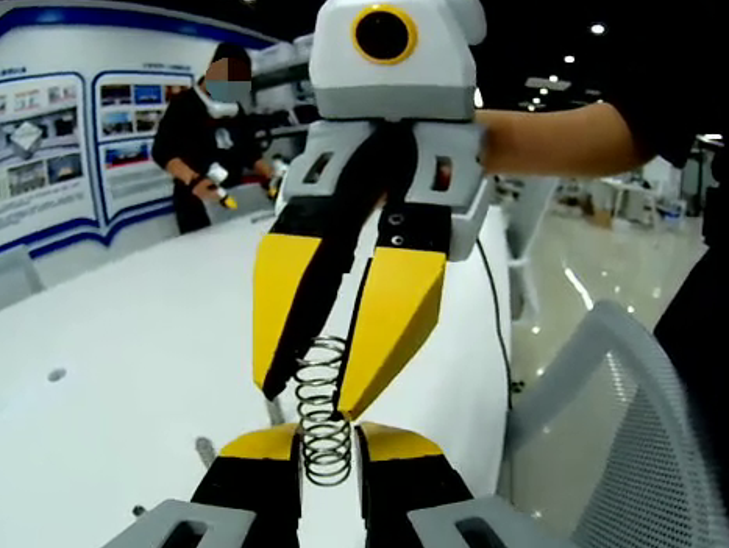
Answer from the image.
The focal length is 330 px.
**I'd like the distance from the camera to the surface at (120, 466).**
It's 22.8 centimetres away.

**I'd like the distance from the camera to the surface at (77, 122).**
It's 134.9 centimetres away.

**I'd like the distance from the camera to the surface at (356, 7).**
It's 10.4 centimetres away.

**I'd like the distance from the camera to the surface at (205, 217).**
It's 138.5 centimetres away.

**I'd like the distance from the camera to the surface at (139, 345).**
It's 44.4 centimetres away.

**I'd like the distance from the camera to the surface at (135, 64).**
It's 162.5 centimetres away.

